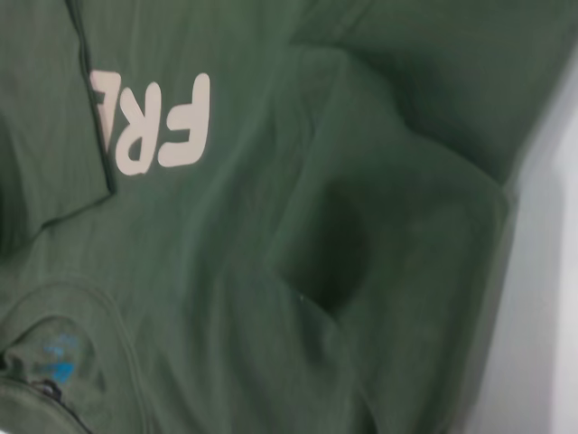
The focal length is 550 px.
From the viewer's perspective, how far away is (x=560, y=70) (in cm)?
19.0

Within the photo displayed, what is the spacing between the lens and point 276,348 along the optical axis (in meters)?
0.237

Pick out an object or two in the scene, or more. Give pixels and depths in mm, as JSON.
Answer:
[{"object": "letters", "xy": [154, 127], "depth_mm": 307}, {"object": "collar", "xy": [59, 357], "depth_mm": 322}]

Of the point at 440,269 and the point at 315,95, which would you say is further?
the point at 315,95

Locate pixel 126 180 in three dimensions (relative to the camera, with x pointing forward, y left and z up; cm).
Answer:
(31.5, 9.5, 2.3)

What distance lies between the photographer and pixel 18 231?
365 mm

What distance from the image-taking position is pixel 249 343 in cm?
24.6

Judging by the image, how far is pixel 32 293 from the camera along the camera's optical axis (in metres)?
0.343

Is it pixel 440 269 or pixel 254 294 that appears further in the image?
pixel 254 294

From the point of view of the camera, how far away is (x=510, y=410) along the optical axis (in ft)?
0.623

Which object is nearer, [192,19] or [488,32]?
[488,32]

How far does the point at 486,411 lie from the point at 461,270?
0.050 metres

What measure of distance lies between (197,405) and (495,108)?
0.183 metres

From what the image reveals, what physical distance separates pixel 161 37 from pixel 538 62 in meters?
0.207

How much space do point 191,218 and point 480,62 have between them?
15.3cm

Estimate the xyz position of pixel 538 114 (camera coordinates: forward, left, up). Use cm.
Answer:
(19.3, -8.6, 3.7)

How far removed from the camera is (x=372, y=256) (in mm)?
212

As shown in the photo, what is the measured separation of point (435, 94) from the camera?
0.212 m
